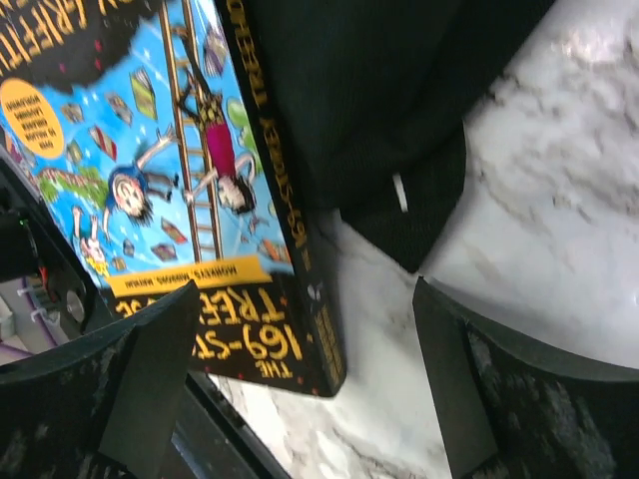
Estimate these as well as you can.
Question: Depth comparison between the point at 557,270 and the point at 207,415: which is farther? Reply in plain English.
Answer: Of the point at 557,270 and the point at 207,415, the one with the larger depth is the point at 207,415.

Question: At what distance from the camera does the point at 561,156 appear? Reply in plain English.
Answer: The distance between the lens and the point at 561,156 is 11.3 cm.

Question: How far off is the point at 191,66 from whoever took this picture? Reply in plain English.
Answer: The image puts the point at 191,66 at a depth of 11.8 cm.

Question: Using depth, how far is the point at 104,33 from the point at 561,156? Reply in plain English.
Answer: The Euclidean distance from the point at 104,33 to the point at 561,156 measures 14.7 cm.

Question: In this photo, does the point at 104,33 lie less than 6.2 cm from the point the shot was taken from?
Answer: nope

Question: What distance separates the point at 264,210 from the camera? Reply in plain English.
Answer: The camera sees the point at 264,210 at a depth of 13.5 cm.

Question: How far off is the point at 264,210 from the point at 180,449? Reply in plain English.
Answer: From the point at 180,449 to the point at 264,210 it is 26.9 cm.

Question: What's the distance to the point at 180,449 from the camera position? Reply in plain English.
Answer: The distance between the lens and the point at 180,449 is 31.2 cm.

